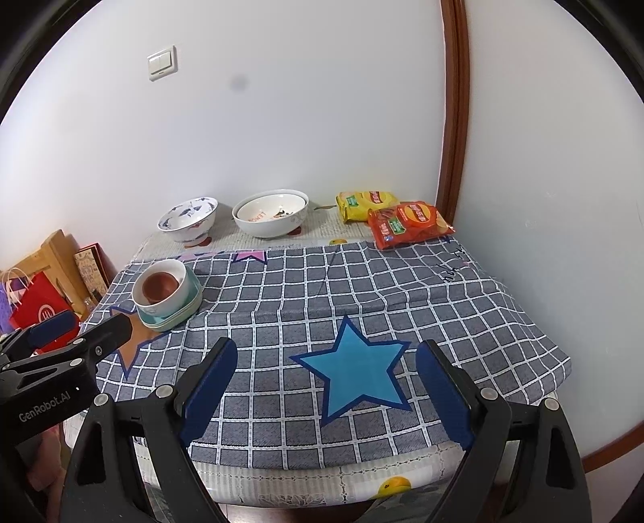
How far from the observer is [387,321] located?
38.5 cm

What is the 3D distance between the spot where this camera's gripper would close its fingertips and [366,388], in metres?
0.214

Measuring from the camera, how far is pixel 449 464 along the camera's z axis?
0.205m

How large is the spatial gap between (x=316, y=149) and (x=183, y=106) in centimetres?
40.7

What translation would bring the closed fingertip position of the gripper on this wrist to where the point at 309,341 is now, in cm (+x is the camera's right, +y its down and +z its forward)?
(-2.7, 6.6, 23.8)

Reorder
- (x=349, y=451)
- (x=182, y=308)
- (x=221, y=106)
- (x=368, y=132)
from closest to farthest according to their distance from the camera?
(x=349, y=451) → (x=182, y=308) → (x=221, y=106) → (x=368, y=132)

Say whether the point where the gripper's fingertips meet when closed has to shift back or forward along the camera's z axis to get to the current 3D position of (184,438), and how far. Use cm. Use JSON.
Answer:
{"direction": "back", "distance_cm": 7.3}

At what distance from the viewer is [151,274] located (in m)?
0.403

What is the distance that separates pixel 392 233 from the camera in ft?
1.679

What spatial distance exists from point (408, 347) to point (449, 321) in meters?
0.092

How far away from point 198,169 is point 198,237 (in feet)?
0.694

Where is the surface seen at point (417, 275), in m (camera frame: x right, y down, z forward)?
(0.177, 0.003, 0.461)

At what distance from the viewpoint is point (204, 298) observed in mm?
438

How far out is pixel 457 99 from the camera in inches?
19.87

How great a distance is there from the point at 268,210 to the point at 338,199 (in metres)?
0.197

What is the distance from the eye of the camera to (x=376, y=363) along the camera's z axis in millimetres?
330

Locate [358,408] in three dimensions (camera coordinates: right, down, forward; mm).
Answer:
(41, 170, 281)

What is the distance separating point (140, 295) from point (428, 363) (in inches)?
18.35

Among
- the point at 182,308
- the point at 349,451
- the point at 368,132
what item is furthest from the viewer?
the point at 368,132

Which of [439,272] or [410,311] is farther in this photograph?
[439,272]

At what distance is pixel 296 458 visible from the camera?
9.09 inches

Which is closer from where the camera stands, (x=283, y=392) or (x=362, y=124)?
(x=283, y=392)

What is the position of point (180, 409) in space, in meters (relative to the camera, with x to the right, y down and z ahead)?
(-0.048, 0.045, 0.063)

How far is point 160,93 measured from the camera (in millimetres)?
427

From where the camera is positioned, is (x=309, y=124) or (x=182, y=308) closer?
(x=182, y=308)

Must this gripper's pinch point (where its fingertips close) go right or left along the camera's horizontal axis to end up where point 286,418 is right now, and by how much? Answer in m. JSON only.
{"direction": "left", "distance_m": 0.052}

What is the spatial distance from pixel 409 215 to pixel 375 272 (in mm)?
172
